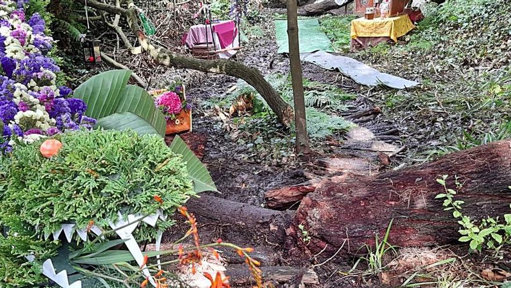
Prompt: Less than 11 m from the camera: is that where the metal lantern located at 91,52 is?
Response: yes

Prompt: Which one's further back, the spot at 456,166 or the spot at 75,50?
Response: spot at 75,50

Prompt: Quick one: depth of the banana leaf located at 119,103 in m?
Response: 2.63

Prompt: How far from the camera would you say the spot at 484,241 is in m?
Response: 2.55

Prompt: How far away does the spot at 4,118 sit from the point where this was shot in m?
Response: 2.30

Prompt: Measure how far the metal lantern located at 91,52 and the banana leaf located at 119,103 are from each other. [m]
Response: 2.01

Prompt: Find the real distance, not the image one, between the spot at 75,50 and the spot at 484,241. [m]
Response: 4.41

